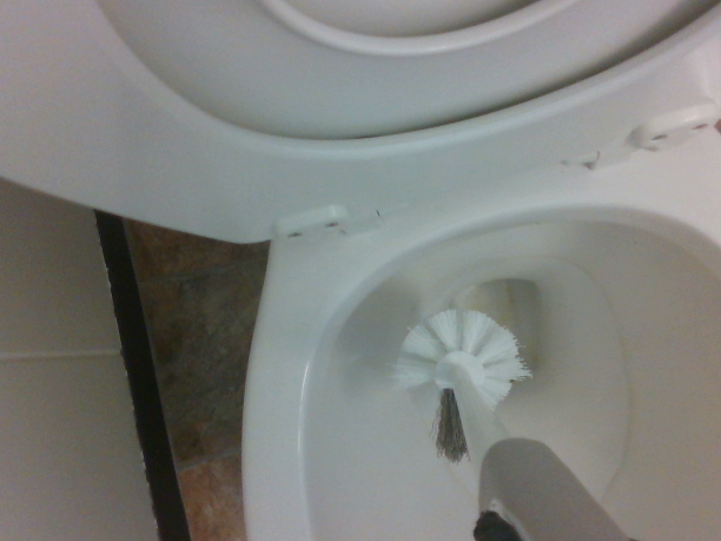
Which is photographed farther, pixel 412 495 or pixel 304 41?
pixel 412 495

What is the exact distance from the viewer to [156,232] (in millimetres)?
763

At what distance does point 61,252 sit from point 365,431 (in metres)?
0.313

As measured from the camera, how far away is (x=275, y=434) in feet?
1.279

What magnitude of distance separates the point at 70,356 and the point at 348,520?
0.928 ft

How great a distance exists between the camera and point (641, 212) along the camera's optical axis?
1.310 ft

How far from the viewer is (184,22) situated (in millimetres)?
221

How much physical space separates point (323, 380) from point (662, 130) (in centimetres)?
22.4

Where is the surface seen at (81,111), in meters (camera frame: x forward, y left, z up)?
(0.239, 0.093, 0.053)

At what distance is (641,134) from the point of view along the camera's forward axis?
0.350m

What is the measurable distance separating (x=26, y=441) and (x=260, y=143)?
0.341m

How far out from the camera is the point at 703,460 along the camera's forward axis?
479mm

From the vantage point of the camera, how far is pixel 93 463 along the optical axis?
1.897 ft

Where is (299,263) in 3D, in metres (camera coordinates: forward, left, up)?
(0.397, 0.034, 0.004)

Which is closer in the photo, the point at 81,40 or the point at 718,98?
the point at 81,40

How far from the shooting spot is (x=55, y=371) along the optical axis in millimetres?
562

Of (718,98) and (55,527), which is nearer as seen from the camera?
(718,98)
